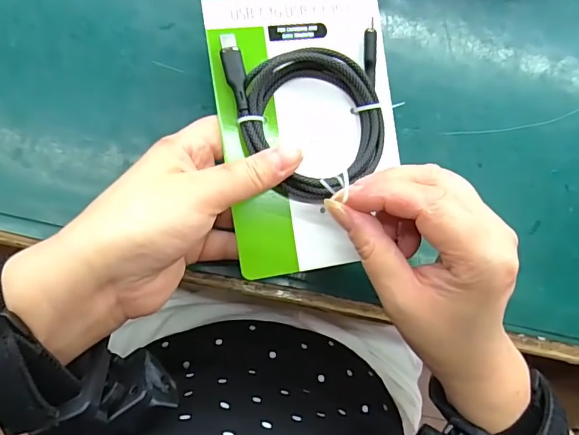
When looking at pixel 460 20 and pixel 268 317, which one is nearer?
pixel 460 20

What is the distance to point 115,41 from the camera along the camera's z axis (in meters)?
0.294

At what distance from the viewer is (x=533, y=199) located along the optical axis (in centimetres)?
32.9

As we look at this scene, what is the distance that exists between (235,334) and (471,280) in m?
0.232

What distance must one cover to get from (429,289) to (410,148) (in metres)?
0.130

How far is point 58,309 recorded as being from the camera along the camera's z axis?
18.8 centimetres

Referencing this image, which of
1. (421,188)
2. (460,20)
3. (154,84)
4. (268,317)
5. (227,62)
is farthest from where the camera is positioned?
(268,317)

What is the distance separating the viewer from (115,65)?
0.294 metres

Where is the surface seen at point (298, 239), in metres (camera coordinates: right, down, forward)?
(0.005, 0.012, 0.255)

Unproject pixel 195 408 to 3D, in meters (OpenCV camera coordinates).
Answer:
(-0.052, 0.105, 0.254)

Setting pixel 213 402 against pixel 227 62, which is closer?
pixel 227 62

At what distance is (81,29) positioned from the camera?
0.291 metres

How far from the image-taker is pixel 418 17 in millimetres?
325

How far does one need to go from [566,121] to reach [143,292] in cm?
32.0

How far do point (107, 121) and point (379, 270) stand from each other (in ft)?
0.636

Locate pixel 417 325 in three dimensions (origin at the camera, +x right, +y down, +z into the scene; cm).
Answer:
(6.2, 5.2, 22.2)

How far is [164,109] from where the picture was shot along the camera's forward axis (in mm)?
301

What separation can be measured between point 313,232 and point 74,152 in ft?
0.515

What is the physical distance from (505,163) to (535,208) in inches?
1.50

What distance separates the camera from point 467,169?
0.324 m

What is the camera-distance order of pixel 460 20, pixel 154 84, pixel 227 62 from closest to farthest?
pixel 227 62 < pixel 154 84 < pixel 460 20

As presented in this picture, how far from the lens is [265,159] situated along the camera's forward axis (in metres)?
0.228

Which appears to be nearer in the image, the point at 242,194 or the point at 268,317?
the point at 242,194
